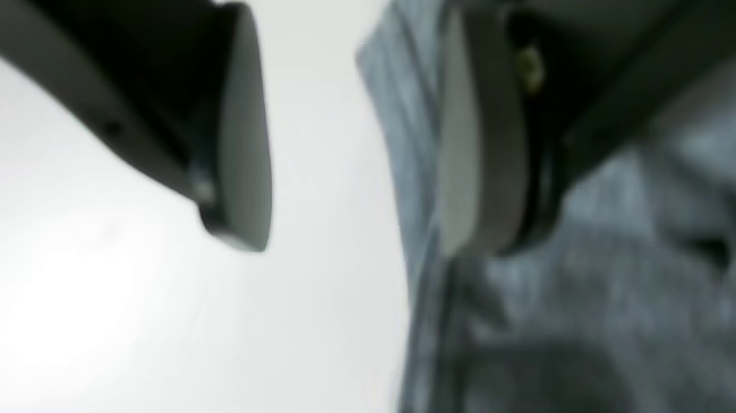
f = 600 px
Could you check if the point at column 728, row 261 is closer to the camera than 0.08 meters? Return a boolean.
=> False
Could you check if the point at column 195, row 276 is closer to the camera than 0.34 meters? Return a boolean.
=> True
Could you check if the point at column 67, row 194 is closer to the camera than 0.1 meters? Return a boolean.
=> False
Could you check if the point at column 401, row 63 is closer to the camera than 0.08 meters? Return a boolean.
=> False
Could you check if the point at column 705, row 334 is closer to the camera than 0.08 meters? Return a boolean.
=> False
Could you check if the point at column 233, row 355 is closer to the camera than 0.3 meters? Return a boolean.
=> True
Please compute the straight-line distance between the point at column 195, row 276 and the point at column 709, row 356. Measure in meters. Leave out the unit.
=> 0.163
